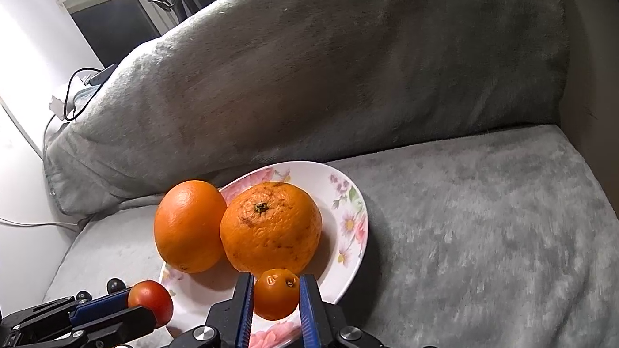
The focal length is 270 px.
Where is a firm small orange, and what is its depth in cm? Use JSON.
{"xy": [275, 293], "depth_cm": 12.3}
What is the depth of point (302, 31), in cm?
18.8
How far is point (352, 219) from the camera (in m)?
0.180
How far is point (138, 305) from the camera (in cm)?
14.3
